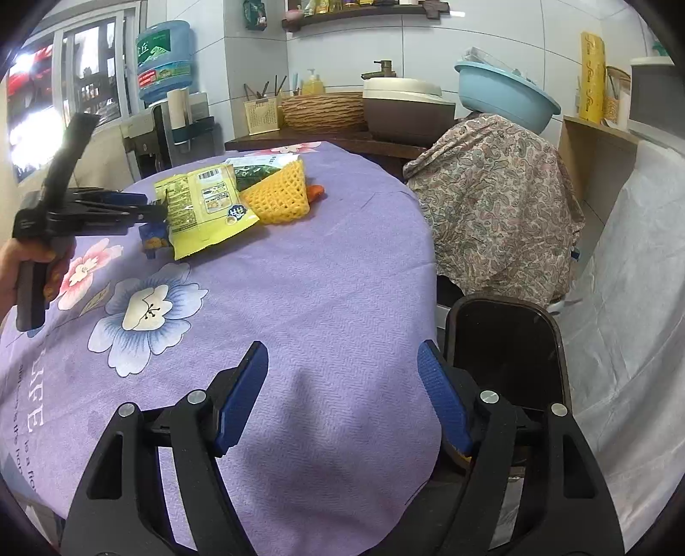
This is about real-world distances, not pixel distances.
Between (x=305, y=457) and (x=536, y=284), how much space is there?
0.81 m

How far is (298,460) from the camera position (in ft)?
0.36

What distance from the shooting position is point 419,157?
610mm

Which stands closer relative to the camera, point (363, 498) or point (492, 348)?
point (363, 498)

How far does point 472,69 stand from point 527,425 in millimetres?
810

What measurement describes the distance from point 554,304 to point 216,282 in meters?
0.91

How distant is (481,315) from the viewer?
422 millimetres

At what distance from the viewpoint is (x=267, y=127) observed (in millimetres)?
950

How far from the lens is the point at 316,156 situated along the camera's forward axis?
43.8cm

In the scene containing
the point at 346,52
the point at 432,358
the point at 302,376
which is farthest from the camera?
the point at 346,52

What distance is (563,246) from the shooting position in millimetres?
551

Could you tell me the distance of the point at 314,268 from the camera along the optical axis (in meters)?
0.22

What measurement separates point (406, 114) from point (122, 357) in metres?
0.71

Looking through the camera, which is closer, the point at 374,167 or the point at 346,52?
the point at 374,167

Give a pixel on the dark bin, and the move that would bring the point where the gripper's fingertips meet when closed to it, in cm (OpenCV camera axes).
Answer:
(504, 341), offset (31.6, 8.9, 30.6)

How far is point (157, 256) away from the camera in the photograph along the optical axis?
0.25m

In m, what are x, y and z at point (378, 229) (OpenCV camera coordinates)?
(0.035, -0.048, 0.256)

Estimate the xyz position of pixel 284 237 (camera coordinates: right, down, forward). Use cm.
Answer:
(-5.8, -4.0, 26.0)
